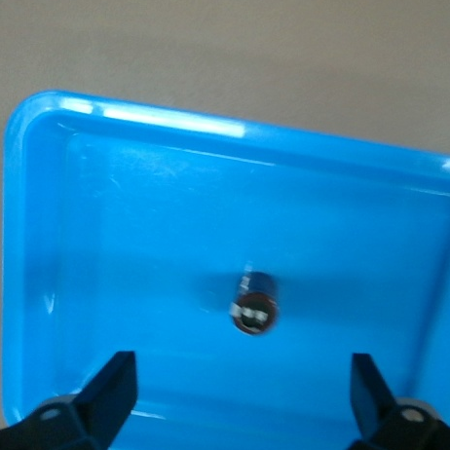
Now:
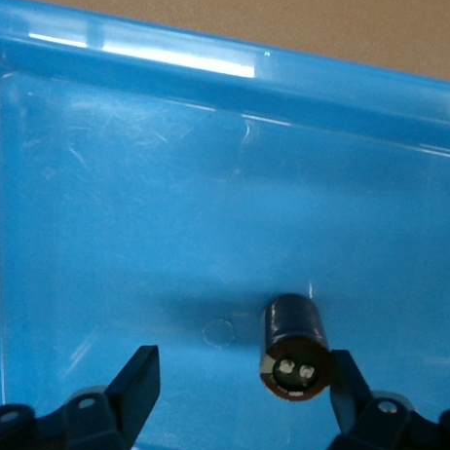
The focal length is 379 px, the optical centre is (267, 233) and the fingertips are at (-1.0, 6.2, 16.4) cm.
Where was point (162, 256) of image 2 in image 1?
[169, 247]
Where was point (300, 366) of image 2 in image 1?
[258, 313]
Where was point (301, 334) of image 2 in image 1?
[257, 291]
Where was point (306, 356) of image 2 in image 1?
[262, 306]
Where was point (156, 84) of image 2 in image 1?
[165, 138]
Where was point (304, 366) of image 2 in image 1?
[261, 313]
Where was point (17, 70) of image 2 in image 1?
[80, 131]
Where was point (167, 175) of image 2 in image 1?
[173, 194]
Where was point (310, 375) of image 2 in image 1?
[264, 318]
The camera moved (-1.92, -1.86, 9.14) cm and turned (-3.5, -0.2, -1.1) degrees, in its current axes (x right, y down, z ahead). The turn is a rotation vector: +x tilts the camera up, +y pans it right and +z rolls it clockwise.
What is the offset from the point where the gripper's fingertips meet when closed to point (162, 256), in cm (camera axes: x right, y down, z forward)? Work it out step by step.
In image 1: (169, 247)
Lens distortion: small
Without the rotation = (169, 247) rotated by (3.5, 0.2, 1.1) degrees = (170, 222)
Parallax in y = 222 - 256 = -34 px
Pixels from centre = 222 - 233 = -11 px
Depth = (focal length · move down - pixels from centre · move ahead) / parallax = (379 · (-1.86) - (-11) · 9.14) / (-34) = (-704.94 - (-100.54)) / (-34) = -604.4 / (-34) = 17.8 cm
Right of the camera = (x - centre x) · depth / focal length = (162 - 267) · 17.8 / 379 = -4.9 cm
Down from the camera = (y - centre y) · depth / focal length = (256 - 233) · 17.8 / 379 = 1.1 cm
Offset = (right, down, depth) - fingertips = (-4.9, 1.1, 17.8) - (-1.0, 6.2, 16.4) = (-3.9, -5.1, 1.4) cm
Between the fingers? no
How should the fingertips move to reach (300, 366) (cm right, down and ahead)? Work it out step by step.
In image 1: (258, 313)
Lens distortion: small
Without the rotation = (258, 313) rotated by (3.5, 0.2, 1.1) degrees = (258, 289)
Parallax in y = 289 - 366 = -77 px
Pixels from centre = 289 - 233 = 56 px
Depth = (focal length · move down - pixels from centre · move ahead) / parallax = (379 · (-1.86) - 56 · 9.14) / (-77) = (-704.94 - 511.84) / (-77) = -1216.78 / (-77) = 15.8 cm
Right of the camera = (x - centre x) · depth / focal length = (300 - 267) · 15.8 / 379 = 1.4 cm
Down from the camera = (y - centre y) · depth / focal length = (366 - 233) · 15.8 / 379 = 5.5 cm
Offset = (right, down, depth) - fingertips = (1.4, 5.5, 15.8) - (-1.0, 6.2, 16.4) = (2.4, -0.7, -0.6) cm
Between the fingers? maybe
